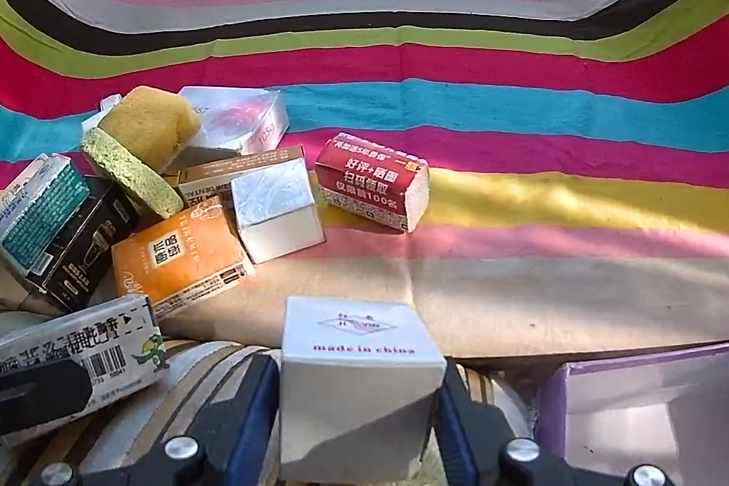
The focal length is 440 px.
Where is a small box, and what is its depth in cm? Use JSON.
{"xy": [361, 368], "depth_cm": 9.7}
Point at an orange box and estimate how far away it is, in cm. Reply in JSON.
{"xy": [188, 256], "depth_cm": 21.7}
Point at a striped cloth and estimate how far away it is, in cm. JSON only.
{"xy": [587, 70], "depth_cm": 34.3}
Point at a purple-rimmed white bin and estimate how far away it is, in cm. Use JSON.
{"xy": [705, 398], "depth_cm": 25.7}
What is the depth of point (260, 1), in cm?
47.4
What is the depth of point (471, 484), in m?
0.071
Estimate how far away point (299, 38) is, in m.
0.400
